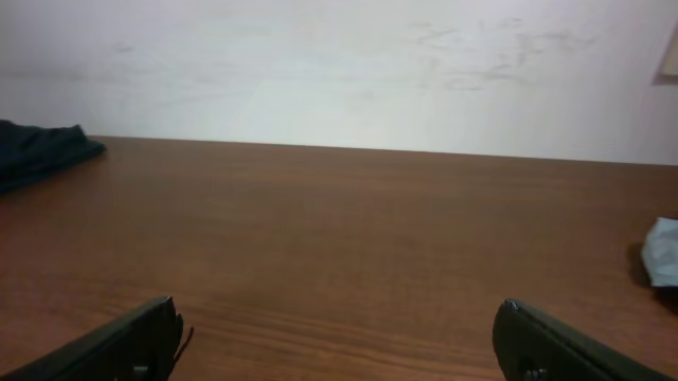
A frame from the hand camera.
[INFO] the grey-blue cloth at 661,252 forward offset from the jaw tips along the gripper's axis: 20.6 centimeters
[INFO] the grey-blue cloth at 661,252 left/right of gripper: right
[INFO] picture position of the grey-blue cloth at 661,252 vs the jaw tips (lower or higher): higher
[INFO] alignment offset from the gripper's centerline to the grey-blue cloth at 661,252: 31.4 centimeters right; 12.2 centimeters down
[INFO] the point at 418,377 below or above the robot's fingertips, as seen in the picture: below
